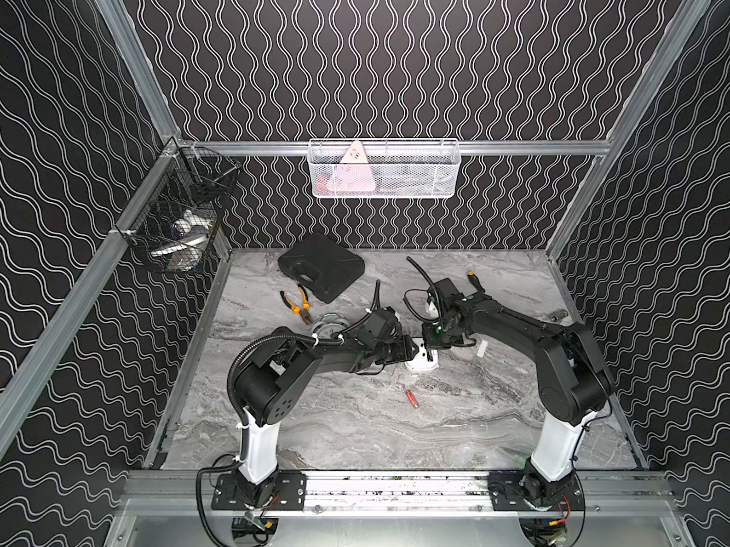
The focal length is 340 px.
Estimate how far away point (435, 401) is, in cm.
89.2
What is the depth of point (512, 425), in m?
0.859
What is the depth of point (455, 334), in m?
0.812
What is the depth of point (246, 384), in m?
0.519
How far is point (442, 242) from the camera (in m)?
1.251
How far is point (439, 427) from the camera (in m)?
0.852
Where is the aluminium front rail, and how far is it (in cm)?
(330, 494), 76.9 cm
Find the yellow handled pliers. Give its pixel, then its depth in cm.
(304, 312), 105.5 cm
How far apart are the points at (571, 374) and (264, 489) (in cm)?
58.1
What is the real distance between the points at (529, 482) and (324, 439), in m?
0.455
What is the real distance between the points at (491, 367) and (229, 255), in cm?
96.0
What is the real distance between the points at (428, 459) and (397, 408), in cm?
13.9
